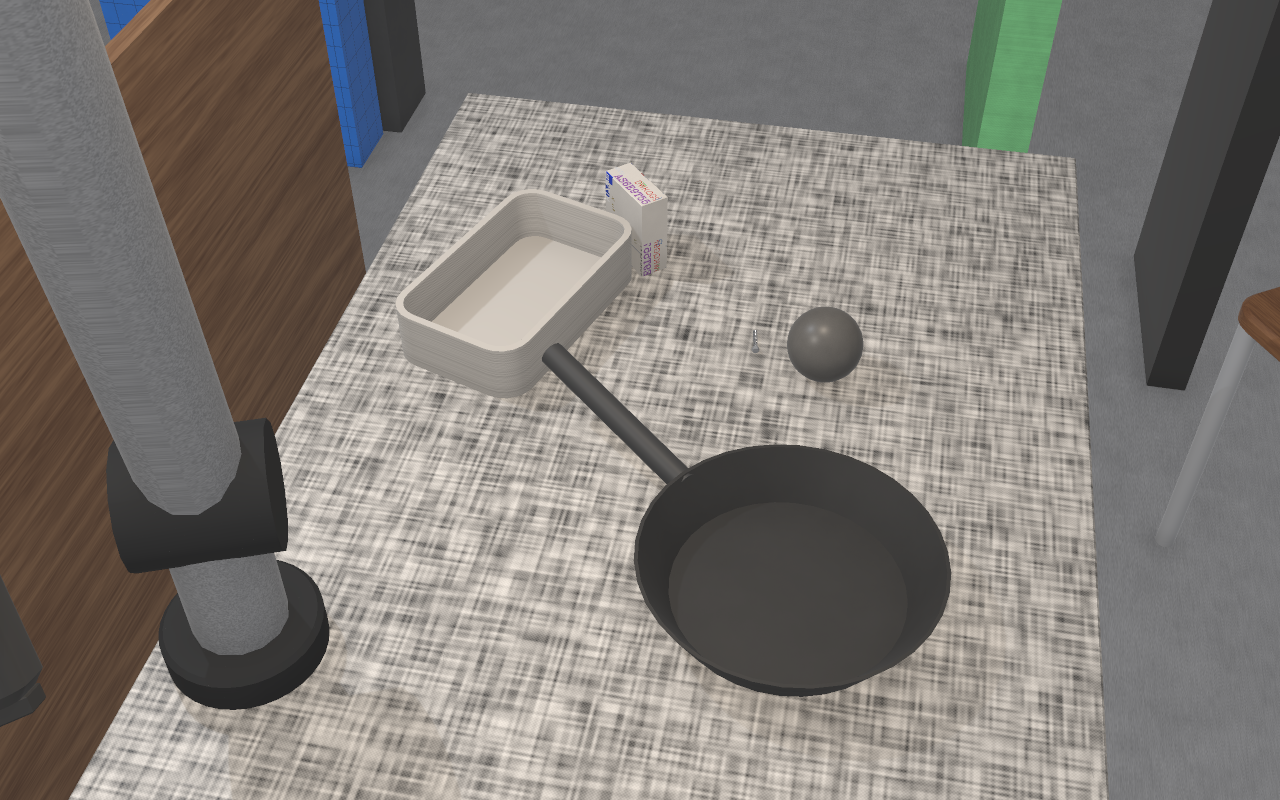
How far is the pan near [779, 557] from me, looking through this camera in feet? Answer in JSON. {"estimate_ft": 3.6}
is the camera less than 10ft away from the bin near [515, 291]
Answer in JSON. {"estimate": true}
How far is the ball near [825, 344] to the surface at [725, 477] in feet? Answer in JSON. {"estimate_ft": 0.5}
depth from camera for the ball near [825, 344]
Measure in feet. Answer in JSON. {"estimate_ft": 3.9}
